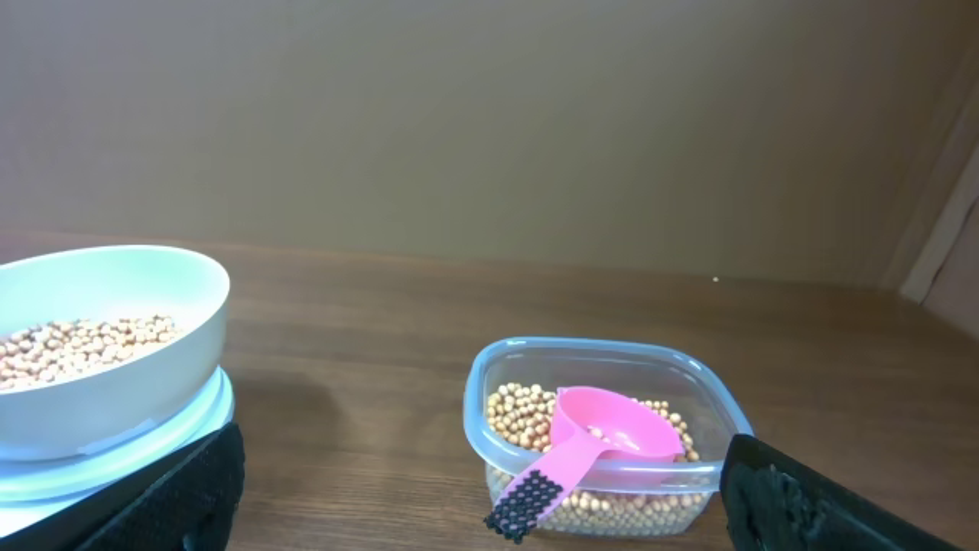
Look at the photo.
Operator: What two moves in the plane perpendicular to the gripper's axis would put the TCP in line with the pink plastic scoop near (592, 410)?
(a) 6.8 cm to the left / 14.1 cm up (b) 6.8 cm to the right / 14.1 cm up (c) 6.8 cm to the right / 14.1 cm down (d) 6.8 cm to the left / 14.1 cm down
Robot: c
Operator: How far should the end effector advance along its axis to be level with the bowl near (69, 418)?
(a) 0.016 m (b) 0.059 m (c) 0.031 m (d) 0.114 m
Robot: d
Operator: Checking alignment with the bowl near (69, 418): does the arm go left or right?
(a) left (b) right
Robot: a
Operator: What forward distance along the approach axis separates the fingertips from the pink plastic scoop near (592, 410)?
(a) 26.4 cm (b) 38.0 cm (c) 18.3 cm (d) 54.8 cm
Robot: c
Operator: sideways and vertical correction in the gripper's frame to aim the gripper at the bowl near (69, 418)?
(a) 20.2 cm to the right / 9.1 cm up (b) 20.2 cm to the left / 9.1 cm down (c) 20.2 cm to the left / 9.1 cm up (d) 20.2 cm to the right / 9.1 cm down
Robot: b
